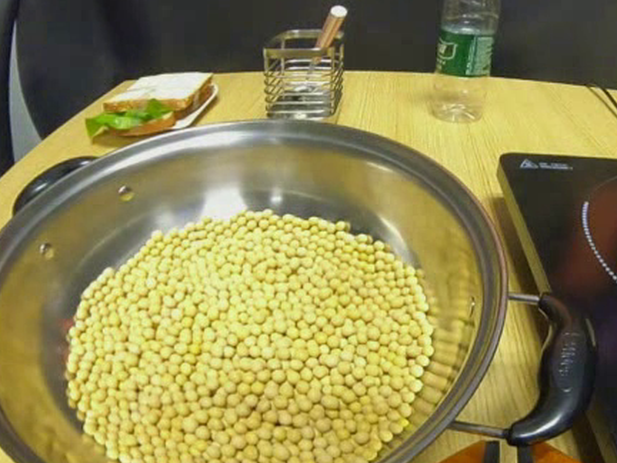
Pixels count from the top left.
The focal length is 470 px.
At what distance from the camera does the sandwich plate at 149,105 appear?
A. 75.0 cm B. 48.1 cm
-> B
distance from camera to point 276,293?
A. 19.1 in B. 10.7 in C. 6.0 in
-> B
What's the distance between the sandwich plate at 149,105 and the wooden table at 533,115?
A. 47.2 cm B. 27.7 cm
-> A
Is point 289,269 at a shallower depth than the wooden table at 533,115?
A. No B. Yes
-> B
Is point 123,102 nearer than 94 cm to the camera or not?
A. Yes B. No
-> A
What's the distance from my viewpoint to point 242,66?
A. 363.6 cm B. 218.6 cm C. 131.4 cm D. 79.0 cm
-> D
